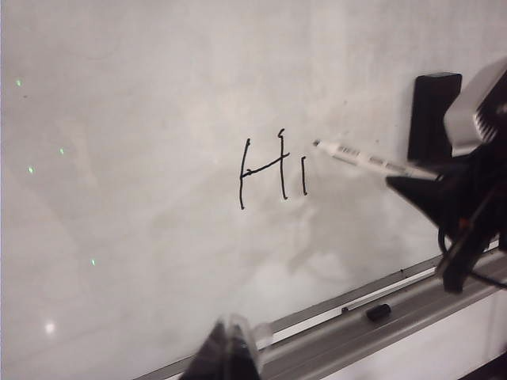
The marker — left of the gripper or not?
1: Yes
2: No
2
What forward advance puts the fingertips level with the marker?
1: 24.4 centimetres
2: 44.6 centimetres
1
